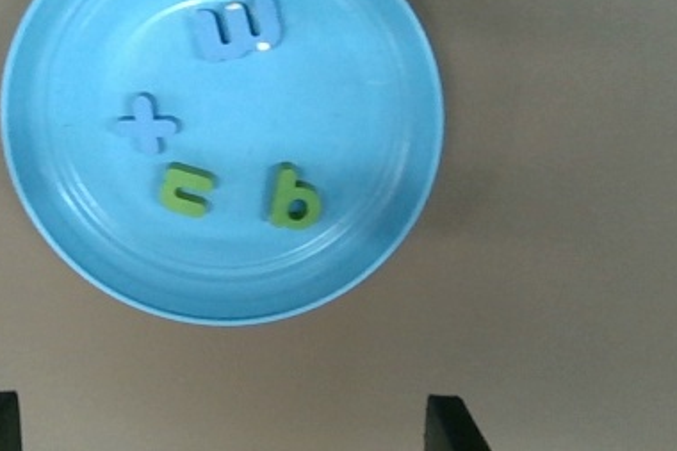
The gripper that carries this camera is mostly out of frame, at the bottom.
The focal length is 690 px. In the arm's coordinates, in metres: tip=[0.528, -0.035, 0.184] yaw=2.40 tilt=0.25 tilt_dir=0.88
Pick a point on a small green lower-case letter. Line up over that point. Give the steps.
Small green lower-case letter: at (186, 182)
Spot straight below the gripper: (238, 171)
Offset right in the picture ~ -0.025 m
Offset up in the picture ~ -0.004 m
Picture right, in the arm's axes = (cos(yaw), sin(yaw)) = (cos(2.40), sin(2.40)) = (-0.737, 0.675)
Picture up, in the arm's axes = (-sin(yaw), cos(yaw)) = (-0.675, -0.737)
Move = offset right * picture right + offset up * picture up = -0.025 * (-0.737, 0.675) + (-0.004) * (-0.675, -0.737) = (0.021, -0.014) m
New position = tip + move = (0.528, -0.035) + (0.021, -0.014) = (0.549, -0.049) m
Length of the move = sqrt(0.021**2 + (-0.014)**2) = 0.025 m
Already lined up (within 0.02 m)? 0.025 >= 0.02, so no
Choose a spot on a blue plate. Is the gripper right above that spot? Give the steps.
Blue plate: at (221, 95)
Spot straight below the gripper: (238, 171)
Offset right in the picture ~ -0.007 m
Offset up in the picture ~ 0.039 m
Picture right, in the arm's axes = (cos(yaw), sin(yaw)) = (cos(2.40), sin(2.40)) = (-0.737, 0.675)
Picture up, in the arm's axes = (-sin(yaw), cos(yaw)) = (-0.675, -0.737)
Move = offset right * picture right + offset up * picture up = -0.007 * (-0.737, 0.675) + 0.039 * (-0.675, -0.737) = (-0.021, -0.033) m
New position = tip + move = (0.528, -0.035) + (-0.021, -0.033) = (0.507, -0.068) m
Length of the move = sqrt((-0.021)**2 + (-0.033)**2) = 0.039 m
Lined up (within 0.02 m)? 0.039 >= 0.02, so no
